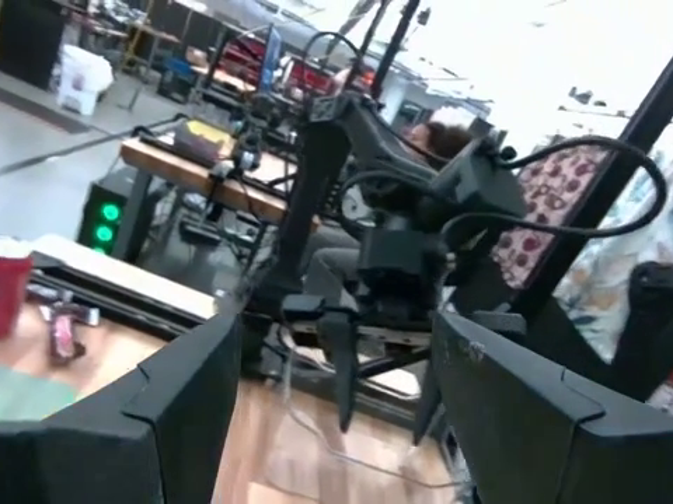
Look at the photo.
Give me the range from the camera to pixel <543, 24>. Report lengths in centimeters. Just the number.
458.0
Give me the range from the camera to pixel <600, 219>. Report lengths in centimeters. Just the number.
65.9
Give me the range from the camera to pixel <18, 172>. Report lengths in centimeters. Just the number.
289.5
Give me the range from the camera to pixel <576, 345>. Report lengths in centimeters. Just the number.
263.3
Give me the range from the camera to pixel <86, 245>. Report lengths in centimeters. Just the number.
214.7
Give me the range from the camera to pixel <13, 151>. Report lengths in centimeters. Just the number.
313.2
